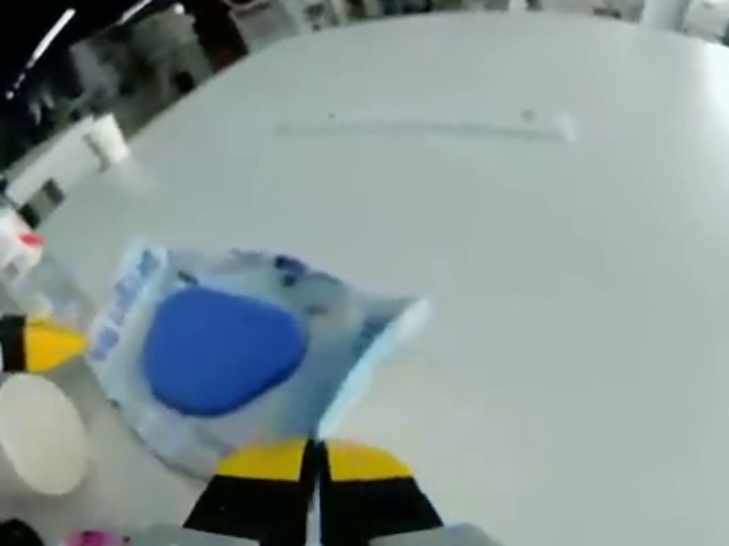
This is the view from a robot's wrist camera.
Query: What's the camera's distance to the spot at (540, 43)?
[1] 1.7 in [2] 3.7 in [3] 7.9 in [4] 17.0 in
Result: [4]
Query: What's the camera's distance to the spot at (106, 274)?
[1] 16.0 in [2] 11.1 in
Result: [2]
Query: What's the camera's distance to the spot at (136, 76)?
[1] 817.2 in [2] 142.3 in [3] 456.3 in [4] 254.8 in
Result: [2]
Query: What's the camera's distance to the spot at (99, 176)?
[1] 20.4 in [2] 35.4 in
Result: [1]
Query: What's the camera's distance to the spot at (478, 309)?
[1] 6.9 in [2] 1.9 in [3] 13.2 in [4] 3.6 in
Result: [1]
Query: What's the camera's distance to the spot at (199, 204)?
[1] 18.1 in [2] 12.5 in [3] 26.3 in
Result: [2]
